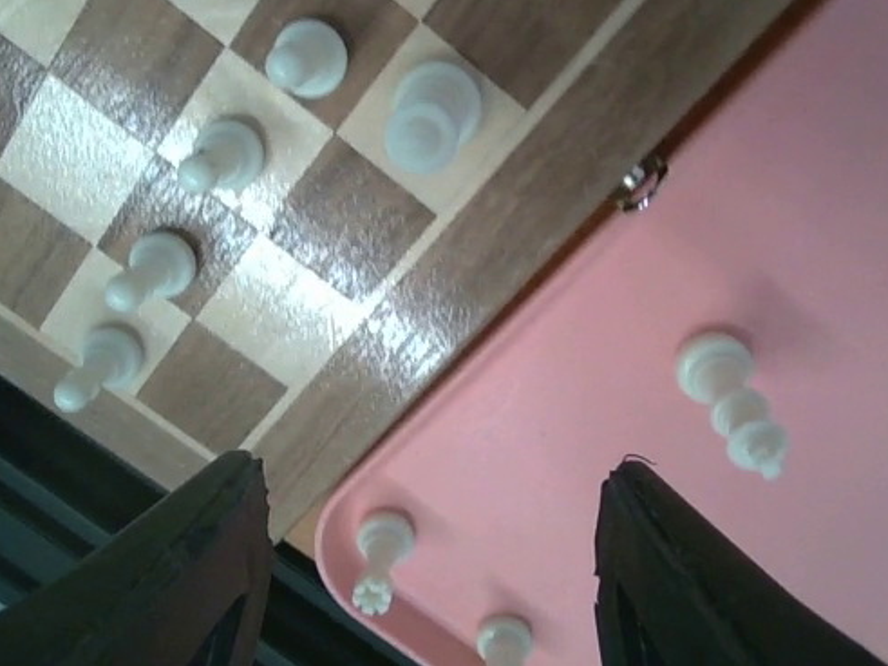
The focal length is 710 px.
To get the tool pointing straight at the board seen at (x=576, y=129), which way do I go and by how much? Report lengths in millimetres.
29 millimeters right and 28 millimeters up

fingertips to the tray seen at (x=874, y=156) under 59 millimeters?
no

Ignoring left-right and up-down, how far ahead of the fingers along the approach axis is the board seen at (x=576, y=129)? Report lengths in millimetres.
about 78 millimeters

